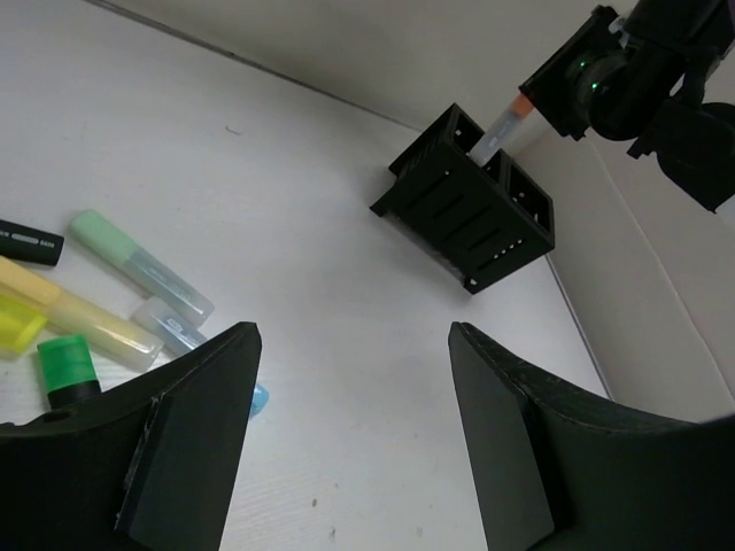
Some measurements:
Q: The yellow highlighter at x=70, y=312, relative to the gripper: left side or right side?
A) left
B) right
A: A
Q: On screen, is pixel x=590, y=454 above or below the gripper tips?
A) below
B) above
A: A
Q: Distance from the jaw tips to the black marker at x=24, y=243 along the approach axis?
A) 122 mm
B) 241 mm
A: A
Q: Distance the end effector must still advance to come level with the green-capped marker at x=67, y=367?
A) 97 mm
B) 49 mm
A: B
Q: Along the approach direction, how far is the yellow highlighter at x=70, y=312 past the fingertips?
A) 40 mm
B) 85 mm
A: B
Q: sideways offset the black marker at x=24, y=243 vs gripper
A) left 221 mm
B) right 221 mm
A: A
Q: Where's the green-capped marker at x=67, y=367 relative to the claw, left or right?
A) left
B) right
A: A
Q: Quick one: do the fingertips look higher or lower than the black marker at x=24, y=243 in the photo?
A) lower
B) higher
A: A
